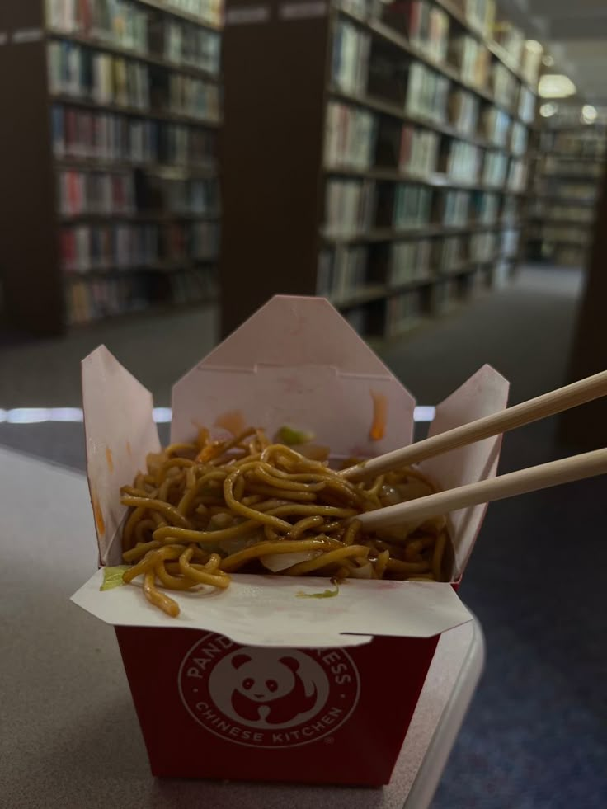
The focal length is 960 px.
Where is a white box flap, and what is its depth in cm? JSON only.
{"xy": [289, 610], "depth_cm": 28.0}
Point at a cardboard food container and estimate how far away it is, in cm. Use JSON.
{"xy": [264, 616], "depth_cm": 27.7}
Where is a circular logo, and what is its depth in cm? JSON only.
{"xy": [266, 691], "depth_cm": 28.9}
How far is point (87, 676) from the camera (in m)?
0.341
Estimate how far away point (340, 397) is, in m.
0.387
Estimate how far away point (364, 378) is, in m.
0.380
